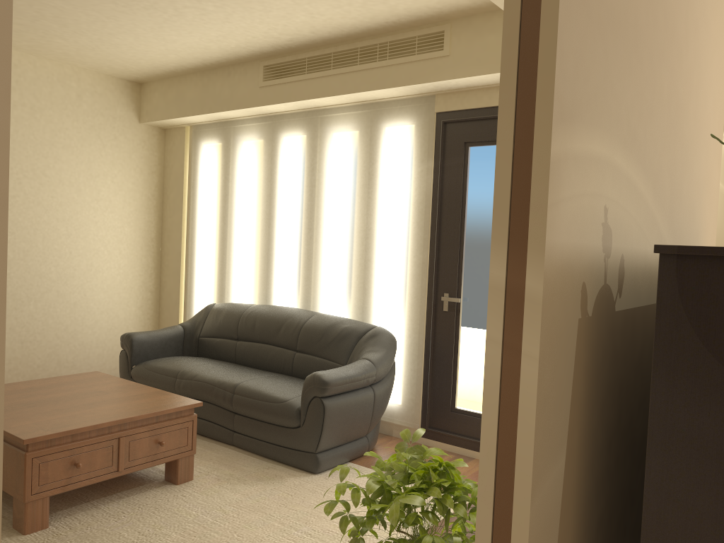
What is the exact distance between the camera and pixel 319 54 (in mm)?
4884

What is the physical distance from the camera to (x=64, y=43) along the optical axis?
511 centimetres

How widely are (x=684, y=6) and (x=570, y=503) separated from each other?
1.56 m

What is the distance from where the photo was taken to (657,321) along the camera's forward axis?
4.17ft

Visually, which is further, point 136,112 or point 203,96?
point 136,112

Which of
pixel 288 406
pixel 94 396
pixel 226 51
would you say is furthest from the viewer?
pixel 226 51

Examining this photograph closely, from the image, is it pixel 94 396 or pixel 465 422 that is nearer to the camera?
pixel 94 396

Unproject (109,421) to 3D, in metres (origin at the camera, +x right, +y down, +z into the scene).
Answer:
(-1.33, 0.79, 3.30)

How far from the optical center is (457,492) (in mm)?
1650

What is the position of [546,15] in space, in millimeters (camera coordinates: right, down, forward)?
(342, -474, 1159)

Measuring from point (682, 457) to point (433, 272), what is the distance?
3405 millimetres

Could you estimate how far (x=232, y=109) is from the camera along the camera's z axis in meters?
5.51

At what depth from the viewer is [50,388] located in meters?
3.93

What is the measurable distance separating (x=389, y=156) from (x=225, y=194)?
1.92 meters

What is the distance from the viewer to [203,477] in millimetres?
3840

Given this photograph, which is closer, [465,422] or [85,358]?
[465,422]

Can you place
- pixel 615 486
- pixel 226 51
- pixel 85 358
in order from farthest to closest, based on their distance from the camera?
pixel 85 358 > pixel 226 51 > pixel 615 486

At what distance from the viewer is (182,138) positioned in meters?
6.43

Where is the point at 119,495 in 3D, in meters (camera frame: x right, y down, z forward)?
(-1.36, 1.26, 3.51)

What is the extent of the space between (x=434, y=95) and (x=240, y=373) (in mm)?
2511

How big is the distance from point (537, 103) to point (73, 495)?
340 centimetres

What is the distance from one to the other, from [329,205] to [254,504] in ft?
8.36

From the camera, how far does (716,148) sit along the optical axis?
102 inches
